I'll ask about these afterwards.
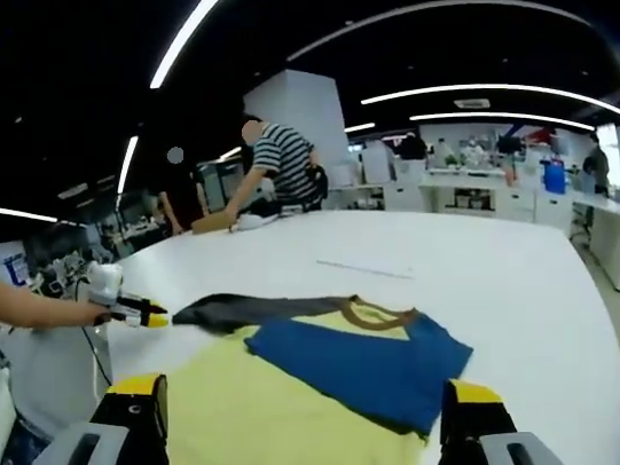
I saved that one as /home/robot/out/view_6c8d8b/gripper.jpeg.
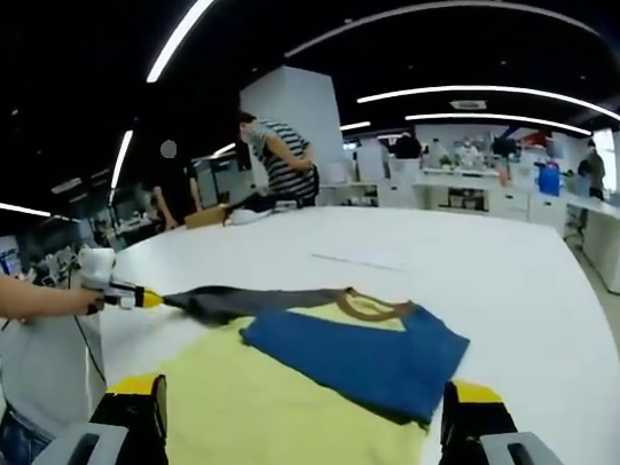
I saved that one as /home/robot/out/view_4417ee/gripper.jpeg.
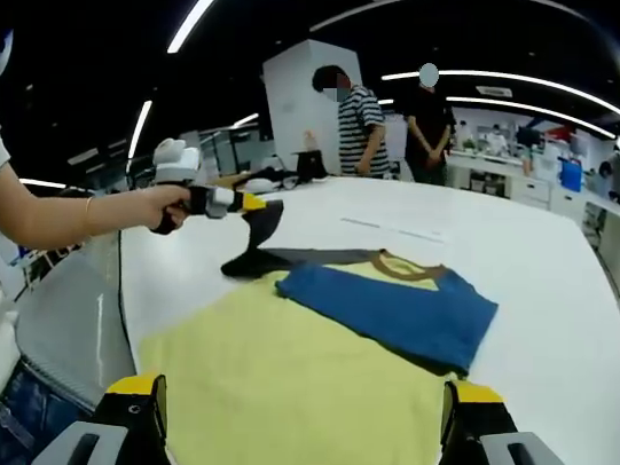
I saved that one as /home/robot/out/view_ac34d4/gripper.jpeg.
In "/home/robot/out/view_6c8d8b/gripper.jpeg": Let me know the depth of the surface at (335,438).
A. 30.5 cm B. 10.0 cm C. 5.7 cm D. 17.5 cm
D.
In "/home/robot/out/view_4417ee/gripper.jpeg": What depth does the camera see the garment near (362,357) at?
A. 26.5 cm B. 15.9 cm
A.
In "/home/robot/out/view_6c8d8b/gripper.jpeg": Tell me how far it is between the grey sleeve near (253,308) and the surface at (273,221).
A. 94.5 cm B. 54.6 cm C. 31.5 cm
A.
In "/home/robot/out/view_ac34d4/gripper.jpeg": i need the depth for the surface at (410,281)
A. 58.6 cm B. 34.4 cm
B.
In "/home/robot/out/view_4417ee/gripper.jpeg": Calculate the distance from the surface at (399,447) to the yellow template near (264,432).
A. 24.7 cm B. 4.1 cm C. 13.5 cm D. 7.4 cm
C.
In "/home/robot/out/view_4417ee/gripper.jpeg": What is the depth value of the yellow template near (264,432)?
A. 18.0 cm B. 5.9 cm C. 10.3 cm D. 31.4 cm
A.
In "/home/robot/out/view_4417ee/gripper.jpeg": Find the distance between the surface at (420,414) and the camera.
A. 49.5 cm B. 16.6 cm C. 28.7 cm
B.
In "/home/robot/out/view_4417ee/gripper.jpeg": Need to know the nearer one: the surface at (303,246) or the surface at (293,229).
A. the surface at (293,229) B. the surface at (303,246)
B.
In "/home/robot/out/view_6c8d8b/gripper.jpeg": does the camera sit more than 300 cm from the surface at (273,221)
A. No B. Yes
A.
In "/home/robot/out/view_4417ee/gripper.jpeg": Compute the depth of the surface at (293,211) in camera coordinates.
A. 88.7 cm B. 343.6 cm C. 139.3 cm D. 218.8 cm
C.
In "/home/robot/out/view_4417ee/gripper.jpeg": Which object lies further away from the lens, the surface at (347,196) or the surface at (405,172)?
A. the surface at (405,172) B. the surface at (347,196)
B.
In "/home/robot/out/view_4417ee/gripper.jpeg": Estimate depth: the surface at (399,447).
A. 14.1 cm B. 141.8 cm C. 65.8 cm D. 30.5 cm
A.
